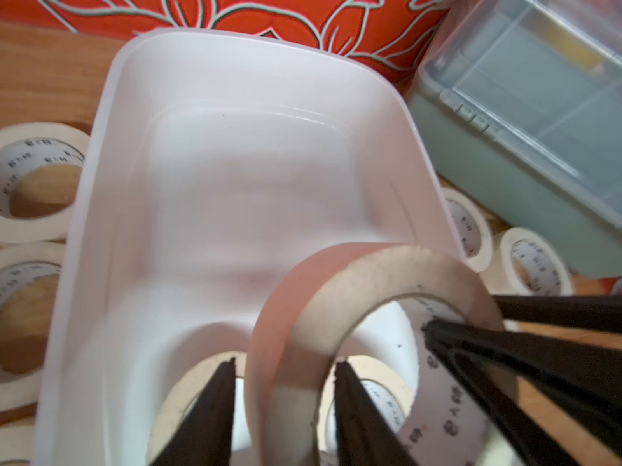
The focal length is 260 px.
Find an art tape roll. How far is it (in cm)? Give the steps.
Location: (24, 148)
Endpoints: (0, 243), (27, 123)
Span in pixels = √((27 − 0)² + (243 − 123)²) = 123 px
Physical span ≈ 11.3 cm
Depth = focal length × physical span / span in pixels = 260 × 11.3 / 123 = 23.9 cm
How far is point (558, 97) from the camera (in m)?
0.270
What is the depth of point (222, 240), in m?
0.290
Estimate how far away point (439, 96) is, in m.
0.324
